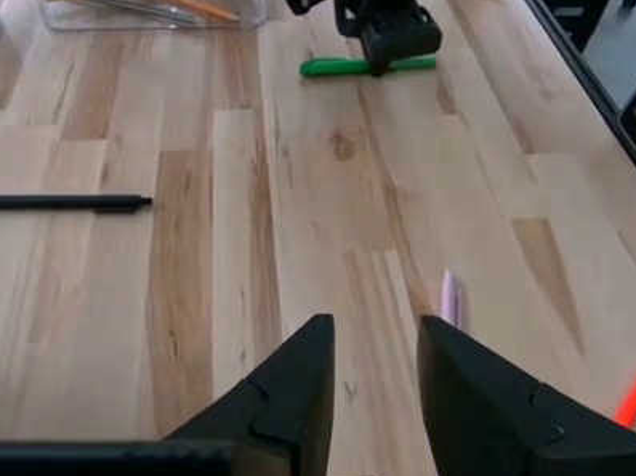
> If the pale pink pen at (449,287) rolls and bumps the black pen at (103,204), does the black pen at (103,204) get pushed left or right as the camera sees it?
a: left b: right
a: left
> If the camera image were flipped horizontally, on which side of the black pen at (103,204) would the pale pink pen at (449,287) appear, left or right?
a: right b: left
b: left
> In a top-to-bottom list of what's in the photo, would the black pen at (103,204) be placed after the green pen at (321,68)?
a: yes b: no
a: yes
